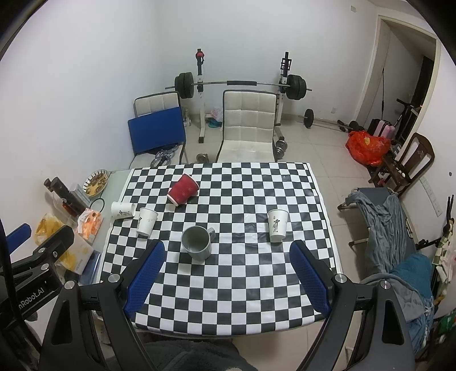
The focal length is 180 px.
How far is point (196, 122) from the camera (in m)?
2.38
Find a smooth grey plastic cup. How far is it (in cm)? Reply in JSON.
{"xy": [195, 239], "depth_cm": 52.5}
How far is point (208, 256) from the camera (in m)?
0.54
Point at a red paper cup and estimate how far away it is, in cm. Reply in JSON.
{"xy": [185, 187], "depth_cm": 64.5}
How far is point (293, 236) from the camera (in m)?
0.59
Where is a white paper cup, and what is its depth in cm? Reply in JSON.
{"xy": [278, 218], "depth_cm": 56.4}
